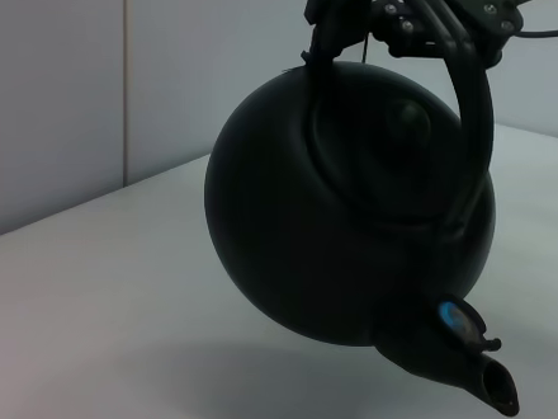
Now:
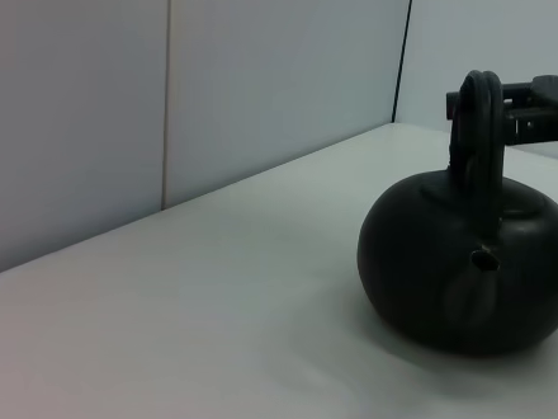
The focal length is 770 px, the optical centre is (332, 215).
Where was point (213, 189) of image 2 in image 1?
[177, 165]
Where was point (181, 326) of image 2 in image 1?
[144, 304]
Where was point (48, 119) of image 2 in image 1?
[2, 95]
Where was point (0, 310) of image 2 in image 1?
out of view
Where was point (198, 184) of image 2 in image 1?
[161, 160]
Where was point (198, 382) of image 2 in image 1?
[161, 360]
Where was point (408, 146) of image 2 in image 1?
hidden
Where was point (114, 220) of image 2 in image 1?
[75, 197]
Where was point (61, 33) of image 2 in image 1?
[12, 6]
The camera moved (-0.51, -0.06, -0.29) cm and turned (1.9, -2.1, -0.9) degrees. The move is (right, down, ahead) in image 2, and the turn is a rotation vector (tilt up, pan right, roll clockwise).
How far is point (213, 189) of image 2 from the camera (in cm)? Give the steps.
Match in image 1: (177, 165)
Lens distortion: small
Without the rotation = (177, 165) rotated by (-1.9, 2.1, 0.9) degrees = (207, 189)
Disparity in x = 207 - 213 = -6 px, too small to triangulate
Depth: about 65.7 cm
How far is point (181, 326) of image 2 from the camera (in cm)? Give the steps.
Match in image 1: (144, 304)
Lens distortion: small
Without the rotation = (144, 304) rotated by (-1.9, 2.1, 0.9) degrees = (171, 326)
Disparity in x = 171 - 181 = -10 px
Pixels from centre = 171 - 332 = -161 px
Depth = (focal length * move right - pixels from centre * move ahead) / disparity = (770 * (-0.51) - (-161) * (-0.29)) / (-10) = (-392.7 - 46.69) / (-10) = -439.39 / (-10) = 43.9 cm
